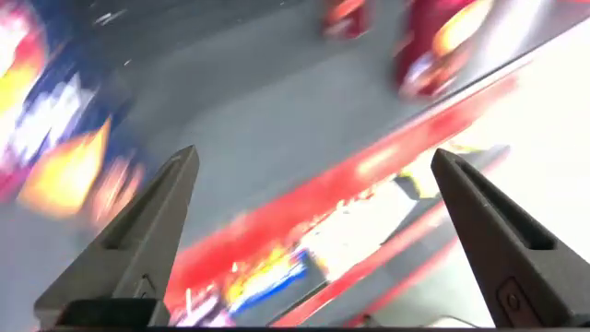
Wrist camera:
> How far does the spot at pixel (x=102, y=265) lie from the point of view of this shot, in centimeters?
Estimated at 7.2 cm.
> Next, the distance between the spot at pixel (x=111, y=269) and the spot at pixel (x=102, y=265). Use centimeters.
0.3 cm
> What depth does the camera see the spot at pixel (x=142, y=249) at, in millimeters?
Roughly 78 mm from the viewpoint.
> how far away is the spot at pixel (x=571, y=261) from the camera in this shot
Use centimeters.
About 7.5 cm.
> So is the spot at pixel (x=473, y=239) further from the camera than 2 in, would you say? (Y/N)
Y
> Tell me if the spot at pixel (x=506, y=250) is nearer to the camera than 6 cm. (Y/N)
N
